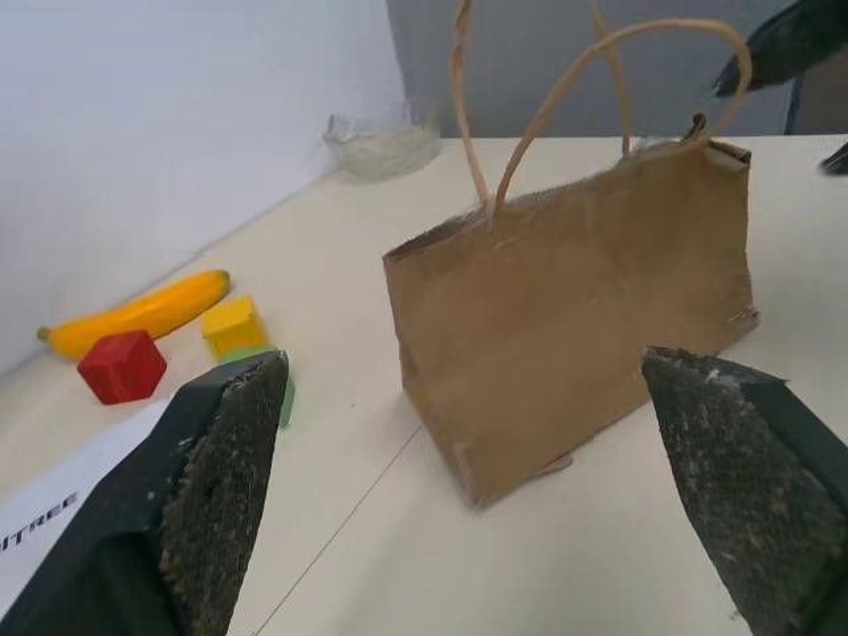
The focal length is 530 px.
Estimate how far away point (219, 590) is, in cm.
7.0
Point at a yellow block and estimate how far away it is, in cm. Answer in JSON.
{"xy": [231, 325], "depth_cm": 40.2}
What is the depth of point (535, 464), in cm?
27.3
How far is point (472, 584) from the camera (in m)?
0.24
